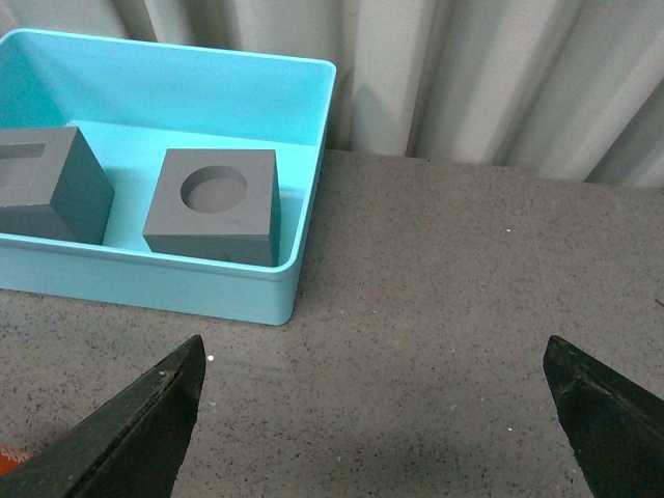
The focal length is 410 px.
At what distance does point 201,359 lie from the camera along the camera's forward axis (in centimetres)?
9.9

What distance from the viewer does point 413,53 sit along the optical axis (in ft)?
1.215

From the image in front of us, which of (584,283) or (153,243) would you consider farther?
(584,283)

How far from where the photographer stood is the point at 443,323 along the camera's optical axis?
0.345m

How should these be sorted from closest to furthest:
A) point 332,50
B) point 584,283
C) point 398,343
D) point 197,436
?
1. point 197,436
2. point 398,343
3. point 584,283
4. point 332,50

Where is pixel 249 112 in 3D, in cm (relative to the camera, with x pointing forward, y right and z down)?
(43.5, -8.8, -15.0)

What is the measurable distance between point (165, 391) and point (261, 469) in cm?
23.3

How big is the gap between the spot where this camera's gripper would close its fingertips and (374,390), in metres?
0.227

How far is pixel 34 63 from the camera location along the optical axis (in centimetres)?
41.0

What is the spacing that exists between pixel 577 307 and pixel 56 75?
55.5 cm

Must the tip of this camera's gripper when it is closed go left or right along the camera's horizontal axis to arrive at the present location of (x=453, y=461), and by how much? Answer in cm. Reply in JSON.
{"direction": "right", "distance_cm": 7.6}

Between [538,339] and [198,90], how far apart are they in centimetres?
39.8

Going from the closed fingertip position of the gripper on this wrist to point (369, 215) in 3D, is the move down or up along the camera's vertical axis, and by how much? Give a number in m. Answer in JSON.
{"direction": "up", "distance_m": 0.061}

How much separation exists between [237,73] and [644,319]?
43.5cm

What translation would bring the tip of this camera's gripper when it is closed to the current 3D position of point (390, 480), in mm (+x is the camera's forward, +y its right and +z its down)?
(177, 31, 131)

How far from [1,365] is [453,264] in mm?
377

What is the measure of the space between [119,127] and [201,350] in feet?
1.492

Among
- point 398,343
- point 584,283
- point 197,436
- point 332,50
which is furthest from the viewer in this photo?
point 332,50

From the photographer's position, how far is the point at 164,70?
15.98 inches

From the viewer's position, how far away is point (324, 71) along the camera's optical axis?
0.390 meters

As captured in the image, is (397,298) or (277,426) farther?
(397,298)

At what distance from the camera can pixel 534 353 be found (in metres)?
0.333

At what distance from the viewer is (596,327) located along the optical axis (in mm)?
349

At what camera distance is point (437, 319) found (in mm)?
347

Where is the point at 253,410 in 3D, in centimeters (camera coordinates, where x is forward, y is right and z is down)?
(30.0, -5.8, 11.4)

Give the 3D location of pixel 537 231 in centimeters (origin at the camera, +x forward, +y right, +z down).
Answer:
(40.7, 20.3, -2.2)

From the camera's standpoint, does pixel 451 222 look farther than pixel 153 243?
Yes
